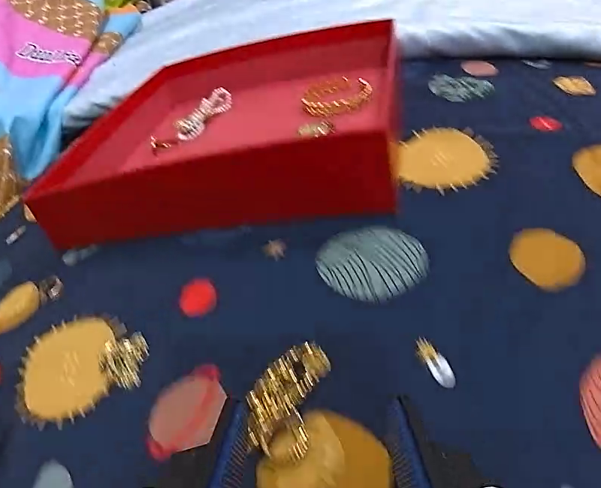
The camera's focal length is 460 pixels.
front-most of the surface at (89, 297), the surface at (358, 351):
the surface at (358, 351)
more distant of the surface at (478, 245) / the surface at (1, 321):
the surface at (1, 321)
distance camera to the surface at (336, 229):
23.9 centimetres
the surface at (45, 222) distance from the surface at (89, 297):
7.8 centimetres
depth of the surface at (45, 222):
28.8 centimetres
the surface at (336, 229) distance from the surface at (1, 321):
22.7 centimetres
